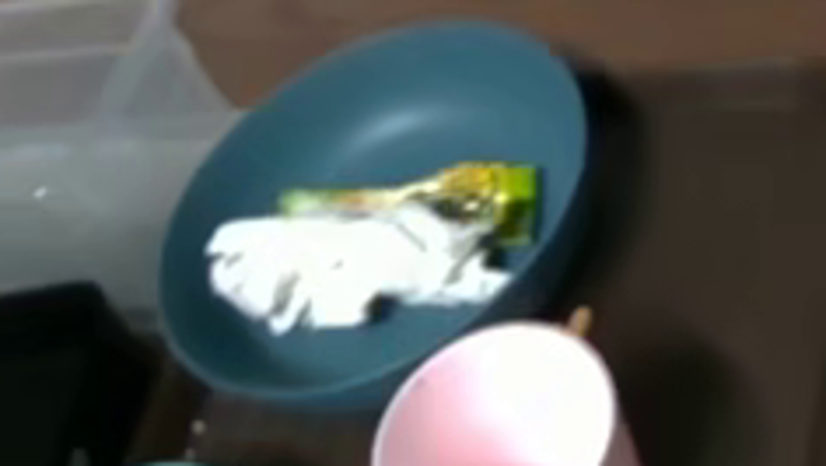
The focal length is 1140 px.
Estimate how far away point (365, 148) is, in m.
0.546
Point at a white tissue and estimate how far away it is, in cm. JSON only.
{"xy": [306, 268], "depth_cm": 48.4}
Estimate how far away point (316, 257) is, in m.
0.481
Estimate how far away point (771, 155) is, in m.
0.470
